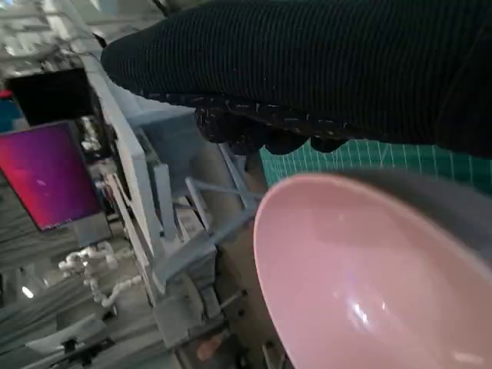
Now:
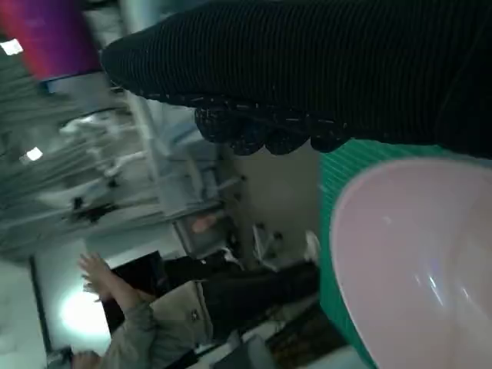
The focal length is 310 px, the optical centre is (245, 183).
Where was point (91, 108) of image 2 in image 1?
[88, 239]
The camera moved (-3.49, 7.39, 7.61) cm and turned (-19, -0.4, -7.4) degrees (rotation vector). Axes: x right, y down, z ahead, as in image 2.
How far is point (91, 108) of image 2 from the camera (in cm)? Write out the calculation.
Match in image 1: (88, 239)
Lens distortion: small
Corrected for the turn = (88, 239) rotated by (19, 0.4, 7.4) degrees = (91, 115)
Parallax in y = 115 - 108 = 7 px, too small to triangulate
Depth by eye ≈ 344.2 cm
